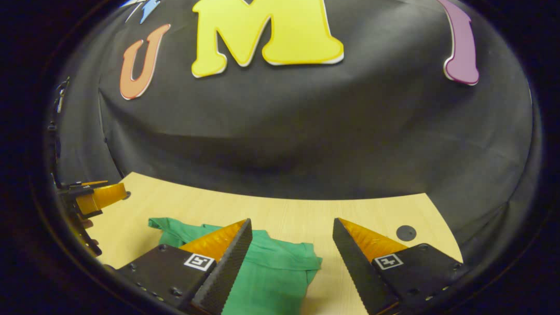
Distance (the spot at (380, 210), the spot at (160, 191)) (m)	0.627
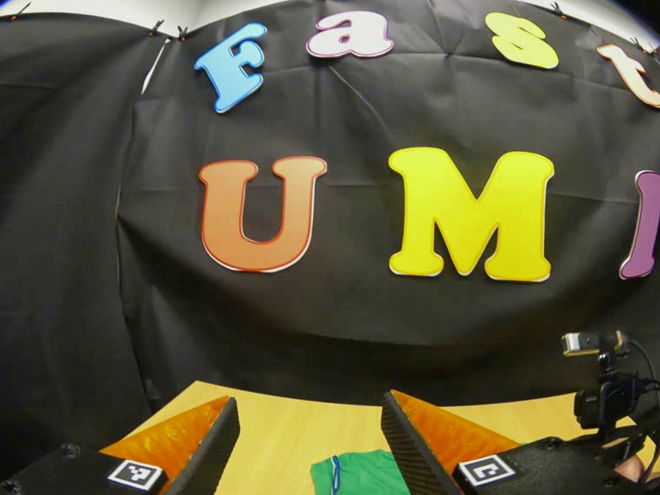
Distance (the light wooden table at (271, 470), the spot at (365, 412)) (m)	0.235
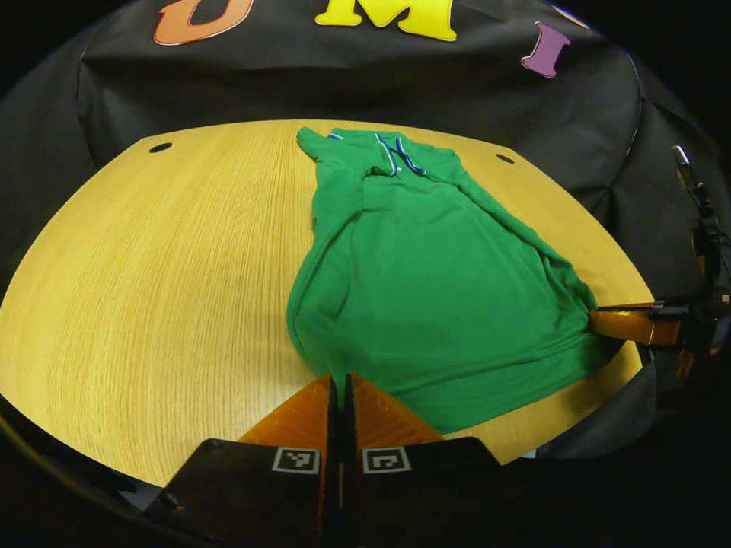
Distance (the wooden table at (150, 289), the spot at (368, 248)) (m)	0.208
